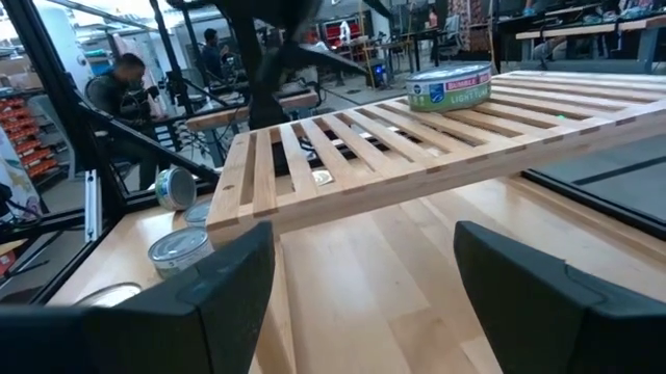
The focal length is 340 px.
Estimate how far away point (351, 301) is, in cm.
34.2
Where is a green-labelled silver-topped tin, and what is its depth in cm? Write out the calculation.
Position in the image: (447, 88)
Edge pixels: (407, 94), (489, 82)
Size in pixels = √((489 - 407)² + (94 - 82)²) = 83 px
Real size ≈ 8.1 cm
Depth = focal length × real size / size in pixels = 340 × 8.1 / 83 = 33.2 cm
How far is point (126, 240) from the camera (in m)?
0.645
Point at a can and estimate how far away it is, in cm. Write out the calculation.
Position in the image: (174, 183)
Edge pixels: (175, 168), (175, 210)
Size in pixels = 210 - 168 = 42 px
Real size ≈ 8.8 cm
Depth = focal length × real size / size in pixels = 340 × 8.8 / 42 = 71.2 cm
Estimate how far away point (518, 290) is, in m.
0.075
